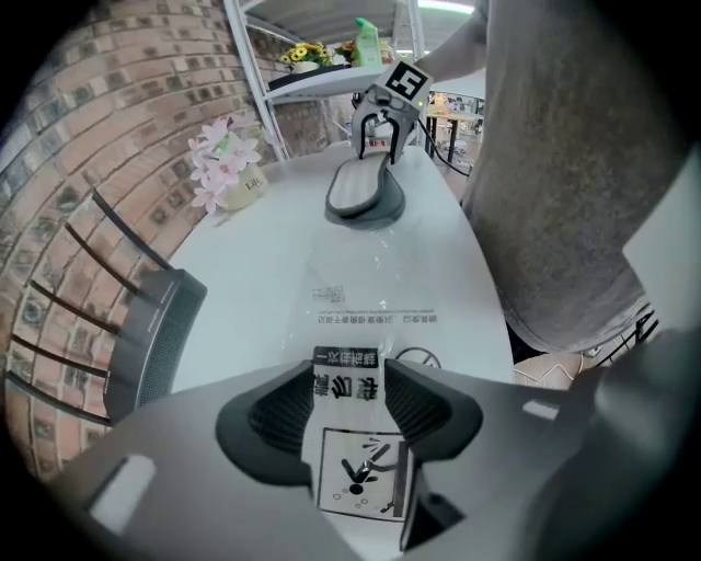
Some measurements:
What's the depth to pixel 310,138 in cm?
91.5
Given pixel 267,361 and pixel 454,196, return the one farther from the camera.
pixel 454,196
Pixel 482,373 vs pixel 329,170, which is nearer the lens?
pixel 482,373
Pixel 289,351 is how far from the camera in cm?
14.1
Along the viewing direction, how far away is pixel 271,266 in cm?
20.5
